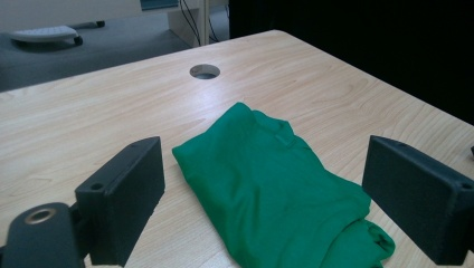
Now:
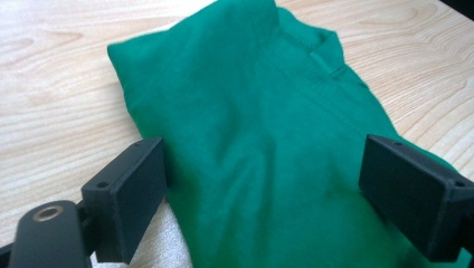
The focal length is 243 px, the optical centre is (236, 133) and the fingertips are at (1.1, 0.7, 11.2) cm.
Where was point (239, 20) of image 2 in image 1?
[234, 125]
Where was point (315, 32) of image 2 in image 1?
[277, 122]
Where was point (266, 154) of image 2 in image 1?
[254, 193]
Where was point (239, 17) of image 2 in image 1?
[234, 123]
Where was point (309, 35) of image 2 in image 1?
[274, 124]
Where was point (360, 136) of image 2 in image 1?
[303, 178]
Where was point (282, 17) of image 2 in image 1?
[258, 116]
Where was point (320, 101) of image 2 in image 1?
[281, 161]
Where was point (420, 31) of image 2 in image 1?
[354, 101]
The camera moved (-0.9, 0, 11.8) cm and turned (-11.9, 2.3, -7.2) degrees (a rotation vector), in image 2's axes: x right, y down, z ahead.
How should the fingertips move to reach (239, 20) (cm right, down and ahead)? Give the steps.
Same point in image 1: (234, 125)
Lens distortion: small
Corrected for the turn = (234, 125) rotated by (11.9, -2.3, 7.2) degrees = (228, 73)
Disparity in y = 73 - 20 = 53 px
Pixels from centre = 73 - 133 = -60 px
Depth = (focal length × move down - pixels from centre × move ahead) / disparity = (243 × 0 - (-60) × 11.8) / 53 = (0 - (-708)) / 53 = 708 / 53 = 13.4 cm
Right of the camera = (x - centre x) × depth / focal length = (239 - 236) × 13.4 / 243 = 0.2 cm
Down from the camera = (y - centre y) × depth / focal length = (20 - 133) × 13.4 / 243 = -6.2 cm
Offset = (right, down, depth) - fingertips = (0.2, -6.2, 13.4) - (1.1, 0.7, 11.2) = (-0.9, -6.9, 2.2) cm
Between the fingers? no
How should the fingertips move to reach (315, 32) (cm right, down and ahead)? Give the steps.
Same point in image 1: (277, 122)
Lens distortion: small
Corrected for the turn = (277, 122) rotated by (11.9, -2.3, 7.2) degrees = (272, 75)
Disparity in x = 272 - 315 = -43 px
Pixels from centre = 272 - 236 = 36 px
Depth = (focal length × move right - pixels from centre × move ahead) / disparity = (243 × (-0.9) - 36 × 11.8) / (-43) = (-218.7 - 424.8) / (-43) = -643.5 / (-43) = 15.0 cm
Right of the camera = (x - centre x) × depth / focal length = (315 - 236) × 15.0 / 243 = 4.9 cm
Down from the camera = (y - centre y) × depth / focal length = (32 - 133) × 15.0 / 243 = -6.2 cm
Offset = (right, down, depth) - fingertips = (4.9, -6.2, 15.0) - (1.1, 0.7, 11.2) = (3.8, -6.9, 3.8) cm
Between the fingers? no
